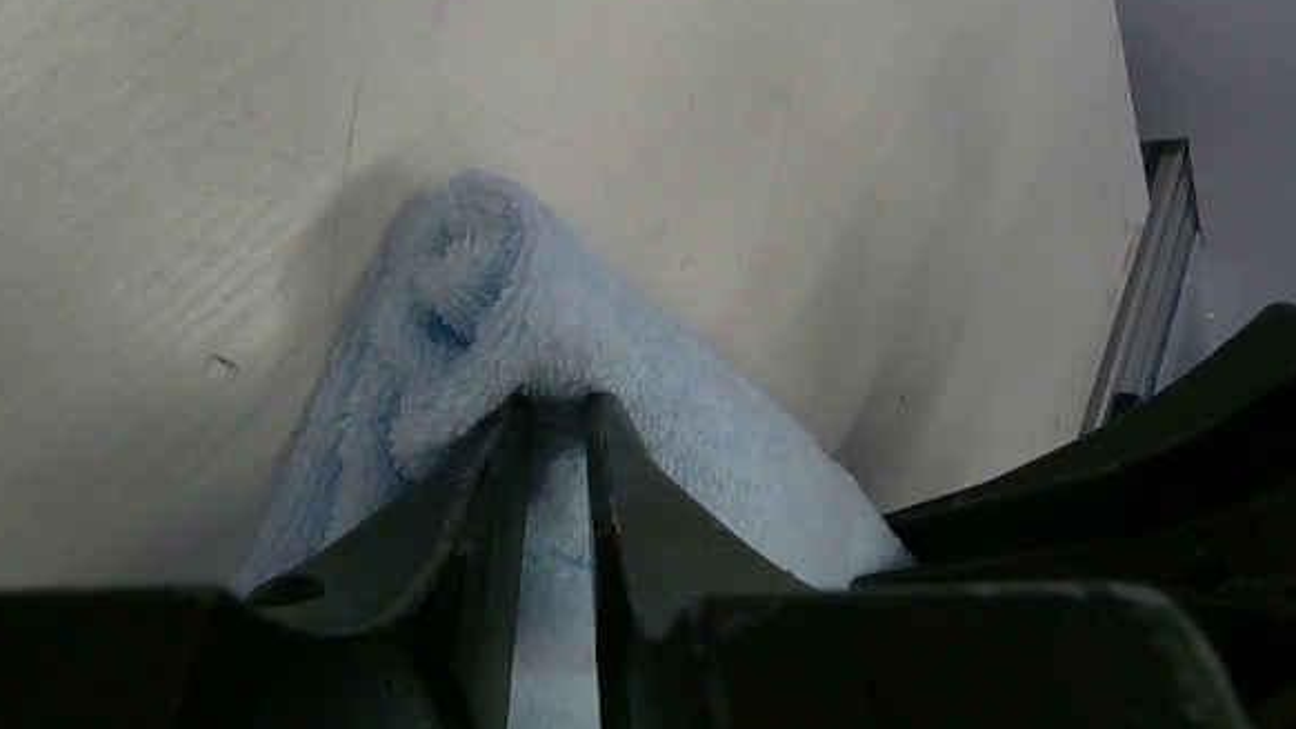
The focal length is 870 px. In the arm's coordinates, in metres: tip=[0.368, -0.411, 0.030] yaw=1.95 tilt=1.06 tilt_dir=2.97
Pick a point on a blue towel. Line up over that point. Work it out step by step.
Blue towel: at (485, 303)
Going straight down, the gripper lands at: (557, 403)
Gap right in the picture: about -0.017 m
Gap up in the picture: about 0.017 m
Picture right, in the arm's axes = (cos(yaw), sin(yaw)) = (cos(1.95), sin(1.95)) = (-0.370, 0.929)
Picture up, in the arm's axes = (-sin(yaw), cos(yaw)) = (-0.929, -0.370)
Move = gap right * picture right + gap up * picture up = -0.017 * (-0.370, 0.929) + 0.017 * (-0.929, -0.370) = (-0.010, -0.022) m
New position = tip + move = (0.368, -0.411) + (-0.010, -0.022) = (0.358, -0.433) m
Distance to move = sqrt((-0.010)^2 + (-0.022)^2) = 0.024 m
Lined up to begin with (within 0.02 m)? 0.024 >= 0.02, so no
